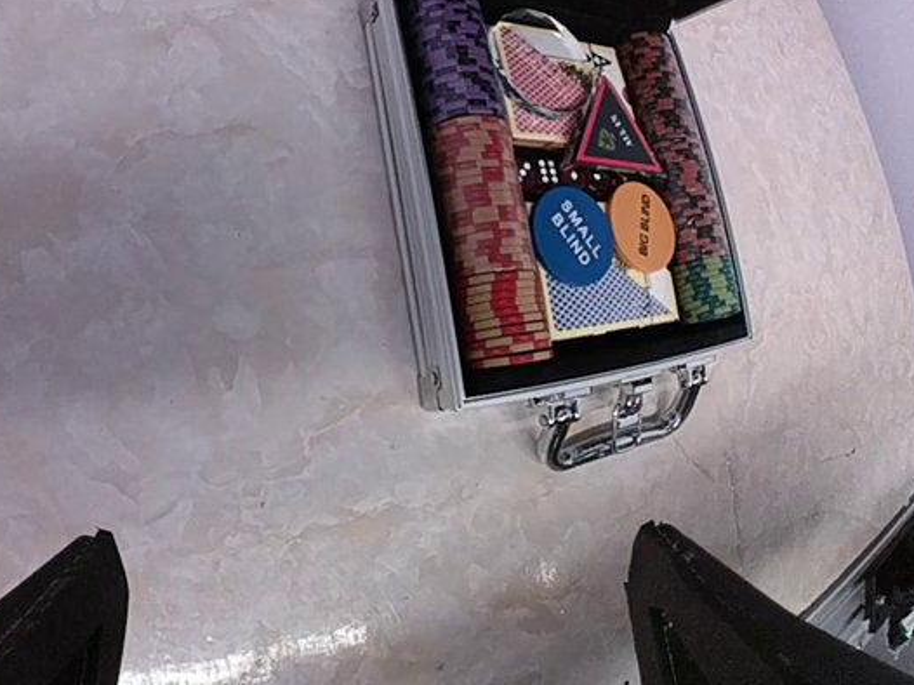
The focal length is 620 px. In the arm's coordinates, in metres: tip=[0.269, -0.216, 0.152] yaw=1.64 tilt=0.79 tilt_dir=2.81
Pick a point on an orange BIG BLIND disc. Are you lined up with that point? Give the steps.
Orange BIG BLIND disc: pixel (640, 219)
Where the gripper would land if lowered vertically: (236, 492)
Error right in the image ≈ 0.194 m
Error up in the image ≈ 0.122 m
Image right, in the arm's axes = (cos(yaw), sin(yaw)) = (cos(1.64), sin(1.64)) = (-0.069, 0.998)
Image up, in the arm's axes = (-sin(yaw), cos(yaw)) = (-0.998, -0.069)
Move = error right × image right + error up × image up = 0.194 × (-0.069, 0.998) + 0.122 × (-0.998, -0.069) = (-0.135, 0.185) m
Goal = tip + move = (0.269, -0.216) + (-0.135, 0.185) = (0.134, -0.031) m
Length of the move = √((-0.135)² + 0.185²) = 0.229 m
Lined up (within 0.02 m)? 0.229 ≥ 0.02, so no
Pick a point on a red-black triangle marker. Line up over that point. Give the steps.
Red-black triangle marker: pixel (614, 145)
Where the gripper would land if lowered vertically: (236, 492)
Error right in the image ≈ 0.178 m
Error up in the image ≈ 0.158 m
Image right, in the arm's axes = (cos(yaw), sin(yaw)) = (cos(1.64), sin(1.64)) = (-0.069, 0.998)
Image up, in the arm's axes = (-sin(yaw), cos(yaw)) = (-0.998, -0.069)
Move = error right × image right + error up × image up = 0.178 × (-0.069, 0.998) + 0.158 × (-0.998, -0.069) = (-0.170, 0.167) m
Goal = tip + move = (0.269, -0.216) + (-0.170, 0.167) = (0.099, -0.049) m
Length of the move = √((-0.170)² + 0.167²) = 0.238 m
Lined up already (within 0.02 m)? 0.238 ≥ 0.02, so no
